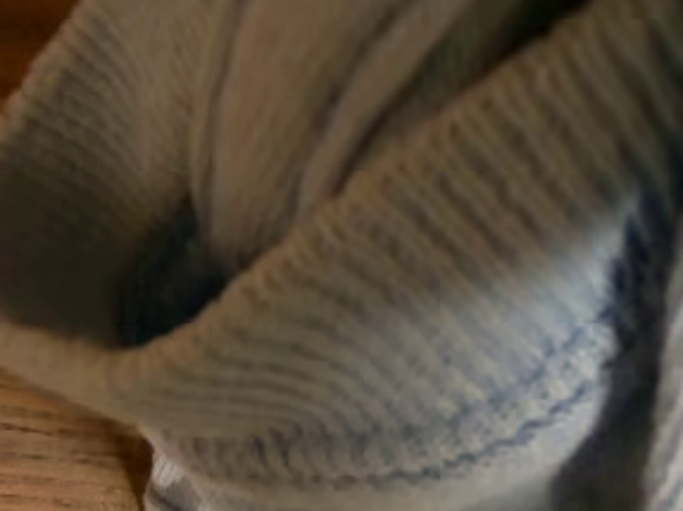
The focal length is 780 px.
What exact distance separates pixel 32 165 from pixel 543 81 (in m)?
0.04

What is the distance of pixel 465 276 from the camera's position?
0.05 meters

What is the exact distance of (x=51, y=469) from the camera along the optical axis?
0.292 ft

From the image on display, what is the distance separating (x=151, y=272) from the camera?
6.3 cm

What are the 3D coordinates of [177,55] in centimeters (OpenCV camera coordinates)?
(-1.1, -1.4, 5.5)

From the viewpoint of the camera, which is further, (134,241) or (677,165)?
(134,241)

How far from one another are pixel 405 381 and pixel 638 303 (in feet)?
0.05

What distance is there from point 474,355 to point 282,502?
20 mm

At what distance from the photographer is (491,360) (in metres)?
0.05

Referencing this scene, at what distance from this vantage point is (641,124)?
0.137 feet

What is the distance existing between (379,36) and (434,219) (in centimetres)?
1.2

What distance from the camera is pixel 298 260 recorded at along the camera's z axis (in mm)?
50

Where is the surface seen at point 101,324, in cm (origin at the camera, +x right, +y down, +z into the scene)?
(-1.9, 0.6, 6.4)

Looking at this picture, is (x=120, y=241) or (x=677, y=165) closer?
(x=677, y=165)

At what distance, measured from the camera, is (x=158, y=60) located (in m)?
0.06

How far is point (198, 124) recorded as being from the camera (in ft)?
0.18

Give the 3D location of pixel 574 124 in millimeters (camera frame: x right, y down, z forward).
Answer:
(13, -7, 43)

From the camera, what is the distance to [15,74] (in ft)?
0.20

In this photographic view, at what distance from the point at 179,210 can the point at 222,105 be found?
1.0 cm
